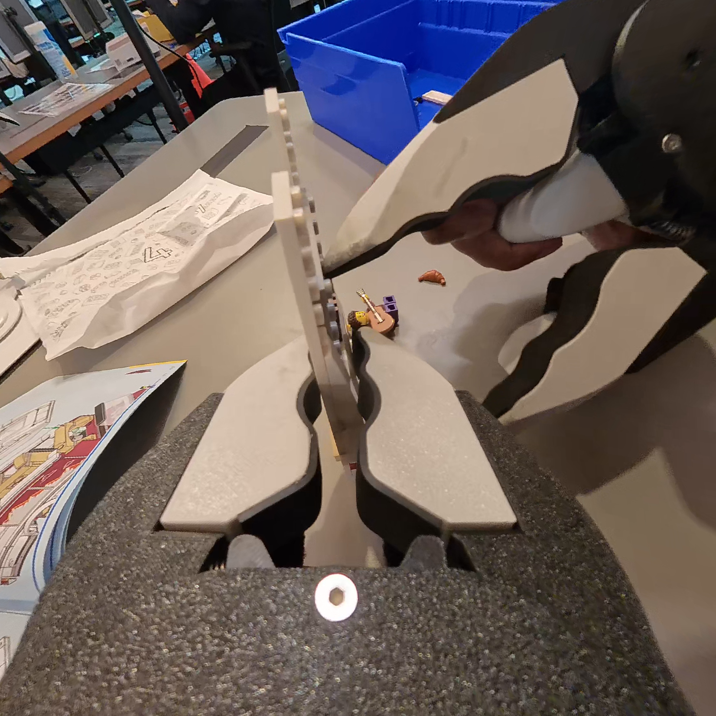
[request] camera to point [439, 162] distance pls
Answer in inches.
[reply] Looks like 4.3 inches.
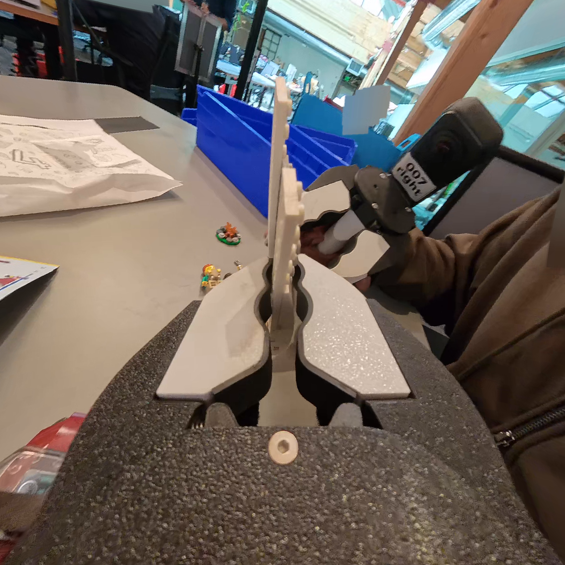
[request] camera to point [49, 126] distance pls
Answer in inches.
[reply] Looks like 13.4 inches.
